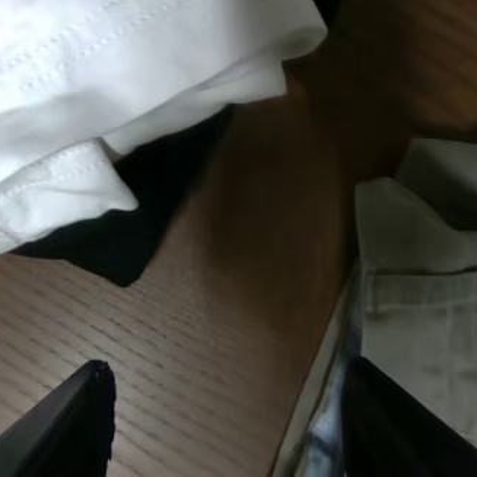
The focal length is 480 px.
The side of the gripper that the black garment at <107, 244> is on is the left.
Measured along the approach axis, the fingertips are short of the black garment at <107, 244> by 3 in.
